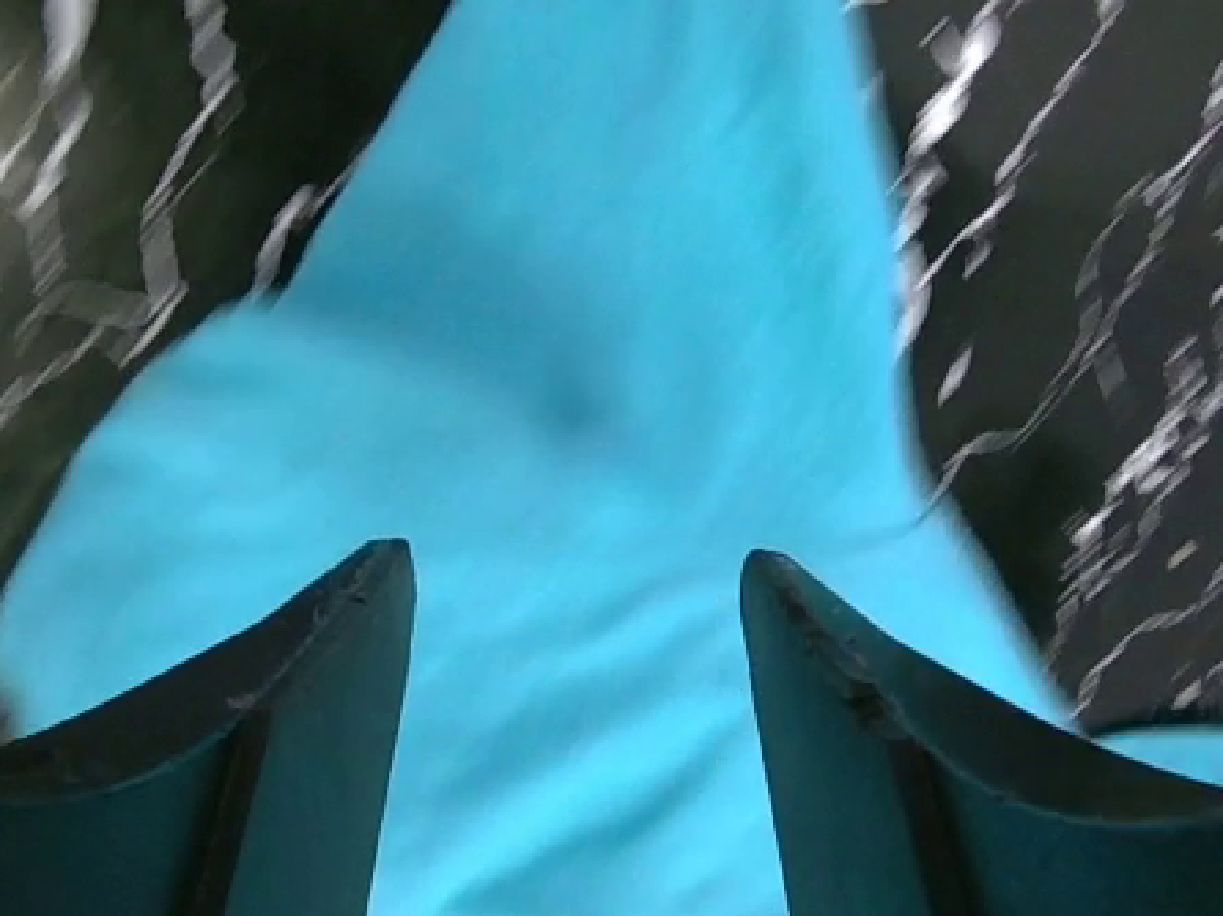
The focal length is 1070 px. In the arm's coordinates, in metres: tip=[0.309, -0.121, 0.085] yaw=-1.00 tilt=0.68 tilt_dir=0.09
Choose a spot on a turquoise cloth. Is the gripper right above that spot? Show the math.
Turquoise cloth: pixel (577, 346)
Where the gripper would land: (470, 459)
Offset right in the image ≈ 0.022 m
Offset up in the image ≈ 0.020 m
Image right, in the arm's axes = (cos(yaw), sin(yaw)) = (cos(-1.00), sin(-1.00)) = (0.540, -0.841)
Image up, in the arm's axes = (-sin(yaw), cos(yaw)) = (0.841, 0.540)
Move = offset right × image right + offset up × image up = 0.022 × (0.540, -0.841) + 0.020 × (0.841, 0.540) = (0.029, -0.008) m
Goal = tip + move = (0.309, -0.121) + (0.029, -0.008) = (0.338, -0.129) m
Length of the move = √(0.029² + (-0.008)²) = 0.030 m
Lined up (within 0.02 m)? 0.030 ≥ 0.02, so no
